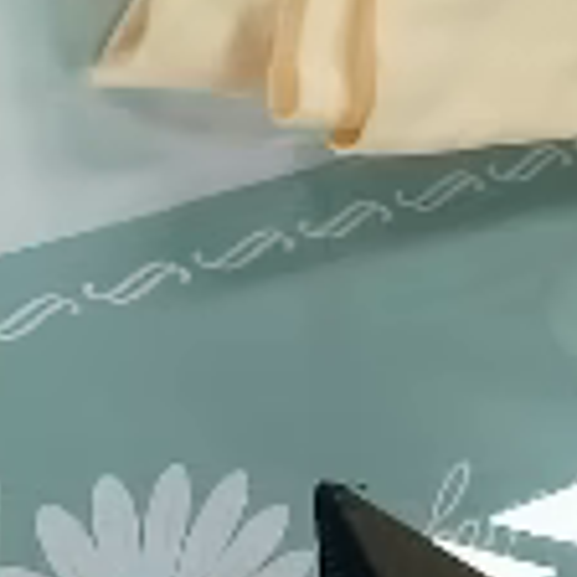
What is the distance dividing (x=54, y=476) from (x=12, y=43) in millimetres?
120

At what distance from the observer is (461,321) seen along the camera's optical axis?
1.332 ft

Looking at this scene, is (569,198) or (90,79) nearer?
(90,79)

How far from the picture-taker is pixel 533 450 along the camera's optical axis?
430 mm

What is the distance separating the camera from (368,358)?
0.391 meters

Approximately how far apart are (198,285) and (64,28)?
82mm

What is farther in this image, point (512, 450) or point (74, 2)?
point (512, 450)

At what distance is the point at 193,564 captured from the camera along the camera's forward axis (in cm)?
37.3

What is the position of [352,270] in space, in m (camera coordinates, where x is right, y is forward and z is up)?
(0.020, 0.383, 0.005)

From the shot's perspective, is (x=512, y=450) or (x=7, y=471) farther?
(x=512, y=450)

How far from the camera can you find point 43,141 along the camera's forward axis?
32.9 cm

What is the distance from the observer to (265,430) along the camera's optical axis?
37.8 cm

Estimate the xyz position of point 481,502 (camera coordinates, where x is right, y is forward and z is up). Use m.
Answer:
(0.065, 0.423, -0.072)

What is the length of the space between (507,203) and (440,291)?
0.119ft

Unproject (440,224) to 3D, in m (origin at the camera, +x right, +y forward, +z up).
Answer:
(0.047, 0.396, 0.020)

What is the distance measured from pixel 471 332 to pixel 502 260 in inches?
1.00

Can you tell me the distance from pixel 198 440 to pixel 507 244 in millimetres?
122

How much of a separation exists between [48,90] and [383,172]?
0.109 m

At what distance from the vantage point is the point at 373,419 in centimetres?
39.6

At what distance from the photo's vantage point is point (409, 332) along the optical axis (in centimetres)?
39.7

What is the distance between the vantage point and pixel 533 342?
422mm
